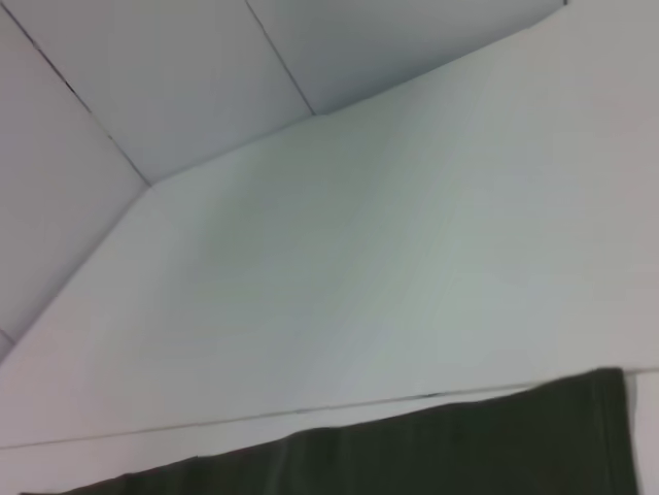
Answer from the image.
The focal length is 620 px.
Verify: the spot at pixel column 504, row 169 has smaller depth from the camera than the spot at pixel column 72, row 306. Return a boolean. True
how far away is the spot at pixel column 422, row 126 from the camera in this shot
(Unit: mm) Approx. 765mm
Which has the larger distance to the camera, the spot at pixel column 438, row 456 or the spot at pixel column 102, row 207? The spot at pixel column 102, row 207
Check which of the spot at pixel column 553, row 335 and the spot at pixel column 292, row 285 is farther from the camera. The spot at pixel column 292, row 285
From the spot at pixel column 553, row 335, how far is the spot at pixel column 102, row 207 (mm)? Approx. 913mm
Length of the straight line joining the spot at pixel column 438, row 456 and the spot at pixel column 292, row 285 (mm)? Approx. 291mm
